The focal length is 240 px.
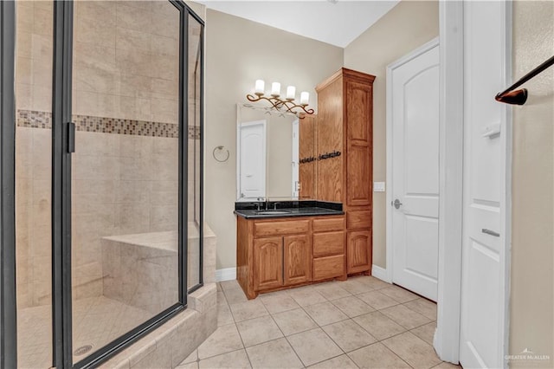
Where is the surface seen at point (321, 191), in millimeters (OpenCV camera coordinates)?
(566, 93, 3086)

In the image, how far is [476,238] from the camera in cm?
122

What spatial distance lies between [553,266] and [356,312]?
1.62 metres

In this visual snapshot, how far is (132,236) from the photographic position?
204cm

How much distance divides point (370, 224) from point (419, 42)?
1.96m

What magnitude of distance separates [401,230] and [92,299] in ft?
8.90

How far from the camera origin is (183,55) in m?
1.78

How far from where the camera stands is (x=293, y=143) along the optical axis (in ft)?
9.91

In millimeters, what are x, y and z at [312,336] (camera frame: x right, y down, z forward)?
(246, 1066, 1705)

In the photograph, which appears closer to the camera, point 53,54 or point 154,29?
point 53,54

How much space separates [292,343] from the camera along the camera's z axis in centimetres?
163

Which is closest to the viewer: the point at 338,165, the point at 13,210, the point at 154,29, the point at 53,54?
the point at 13,210

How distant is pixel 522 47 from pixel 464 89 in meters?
0.64

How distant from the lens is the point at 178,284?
5.46ft

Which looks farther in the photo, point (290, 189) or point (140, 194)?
point (290, 189)

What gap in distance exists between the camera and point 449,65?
142cm

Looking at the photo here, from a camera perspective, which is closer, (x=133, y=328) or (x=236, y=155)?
(x=133, y=328)

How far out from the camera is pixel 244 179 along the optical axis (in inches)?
111

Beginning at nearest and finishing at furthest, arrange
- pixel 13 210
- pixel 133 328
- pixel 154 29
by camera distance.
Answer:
pixel 13 210 < pixel 133 328 < pixel 154 29

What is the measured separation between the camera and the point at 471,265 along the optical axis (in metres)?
1.28

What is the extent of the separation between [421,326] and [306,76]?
9.58ft

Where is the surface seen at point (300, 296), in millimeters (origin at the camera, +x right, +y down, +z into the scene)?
(229, 1079, 2340)

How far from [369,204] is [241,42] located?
95.9 inches
